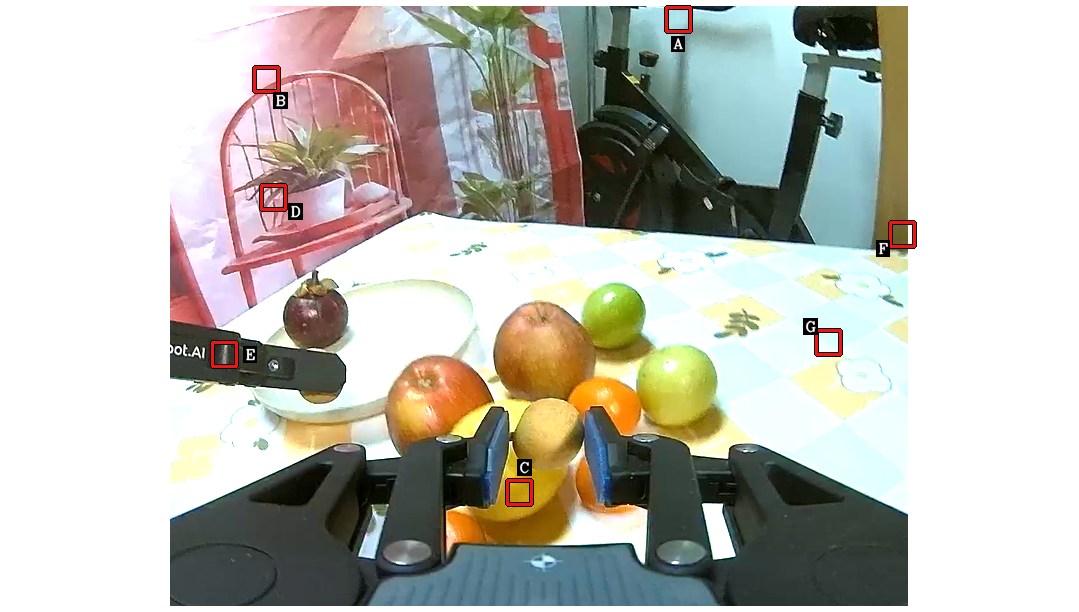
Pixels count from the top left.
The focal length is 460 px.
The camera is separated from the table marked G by 29.7 centimetres.
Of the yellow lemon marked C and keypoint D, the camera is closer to the yellow lemon marked C.
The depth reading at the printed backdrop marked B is 75.8 centimetres.
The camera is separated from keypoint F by 48.3 centimetres.
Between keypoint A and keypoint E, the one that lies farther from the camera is keypoint A.
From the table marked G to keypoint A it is 132.2 centimetres.
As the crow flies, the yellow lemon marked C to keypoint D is 91.7 centimetres.
